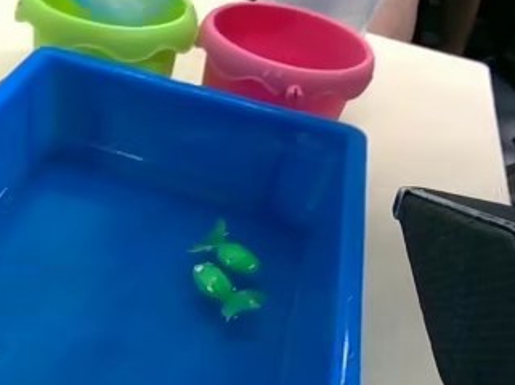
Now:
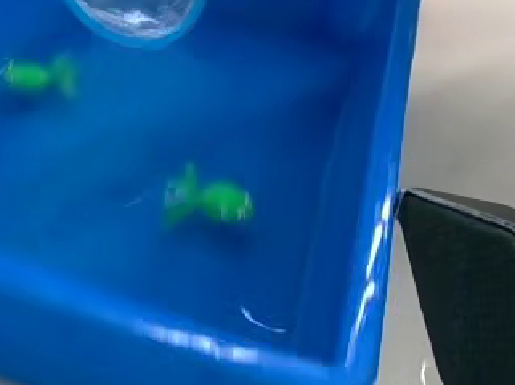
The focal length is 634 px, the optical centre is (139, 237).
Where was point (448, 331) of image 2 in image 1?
on the gripper
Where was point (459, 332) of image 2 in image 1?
on the gripper
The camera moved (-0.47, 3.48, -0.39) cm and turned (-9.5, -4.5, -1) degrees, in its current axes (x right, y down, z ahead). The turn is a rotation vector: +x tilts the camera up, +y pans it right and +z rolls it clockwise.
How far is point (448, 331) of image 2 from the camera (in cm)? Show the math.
Match in image 1: it moves with the camera, so can't triangulate
Depth by eye ≈ 8.5 cm
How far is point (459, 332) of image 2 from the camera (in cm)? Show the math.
Match in image 1: it moves with the camera, so can't triangulate
Depth by eye ≈ 8.2 cm
